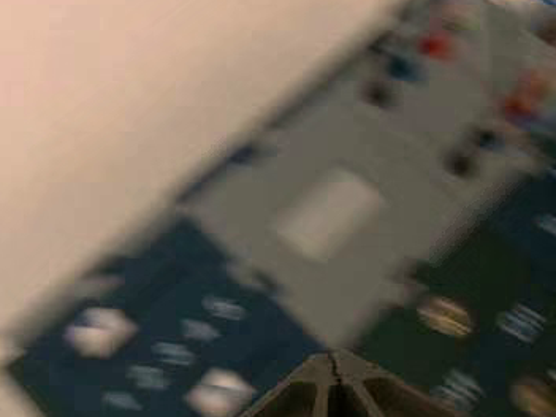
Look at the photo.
**Question:** Depth of pixel (322, 302) from the viewer?
Options: 510 millimeters | 120 millimeters | 315 millimeters | 194 millimeters
**Answer:** 315 millimeters

**Question:** Looking at this photo, what's the depth of pixel (319, 181)?
Options: 823 millimeters | 530 millimeters | 341 millimeters
**Answer:** 341 millimeters

**Question:** Using depth, how far is pixel (319, 181) from pixel (322, 302)?
Options: 62 millimeters | 38 millimeters
**Answer:** 62 millimeters

**Question:** How distant is pixel (450, 325) from pixel (387, 59)?
Options: 148 millimeters | 103 millimeters
**Answer:** 148 millimeters

**Question:** Could you estimate how far pixel (338, 118) is from the camera?
Options: 667 millimeters | 192 millimeters | 103 millimeters | 357 millimeters
**Answer:** 357 millimeters

**Question:** What is the distance between the camera and pixel (387, 59)?
Options: 373 millimeters | 588 millimeters
**Answer:** 373 millimeters

